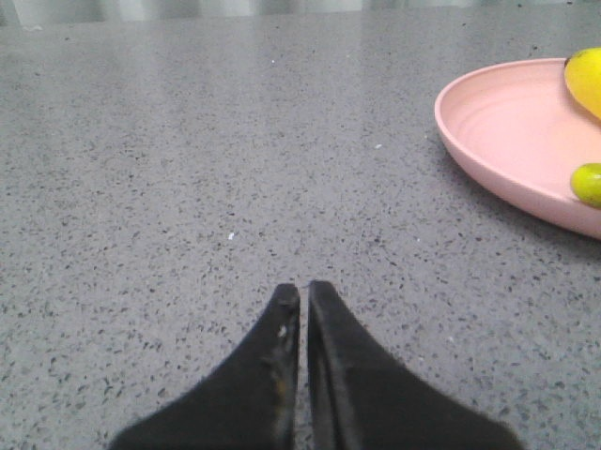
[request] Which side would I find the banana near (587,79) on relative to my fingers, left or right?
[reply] Right
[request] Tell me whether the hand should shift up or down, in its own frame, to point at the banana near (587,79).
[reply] Up
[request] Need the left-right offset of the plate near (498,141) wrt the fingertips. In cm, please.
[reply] Right by 12.2 cm
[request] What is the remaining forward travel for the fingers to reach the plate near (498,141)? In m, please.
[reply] 0.180 m
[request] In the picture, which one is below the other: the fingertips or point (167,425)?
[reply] Point (167,425)
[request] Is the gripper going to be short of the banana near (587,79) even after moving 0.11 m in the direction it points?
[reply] Yes
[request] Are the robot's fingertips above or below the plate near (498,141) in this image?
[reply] Below
